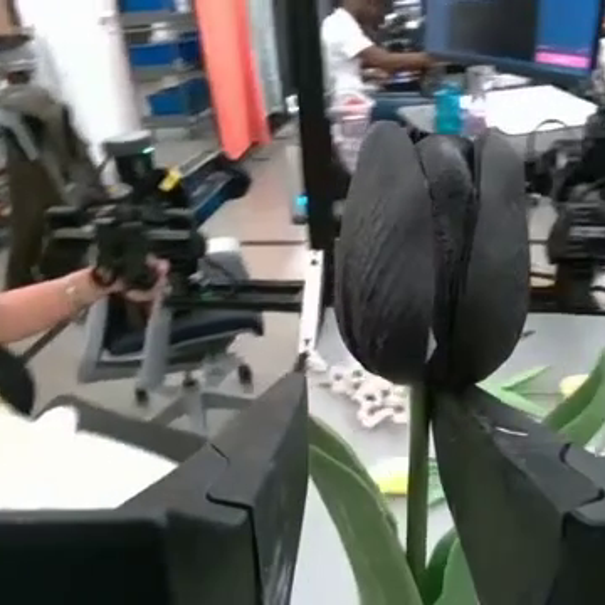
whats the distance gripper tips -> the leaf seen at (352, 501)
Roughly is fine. The leaf seen at (352, 501) is 3 centimetres away.
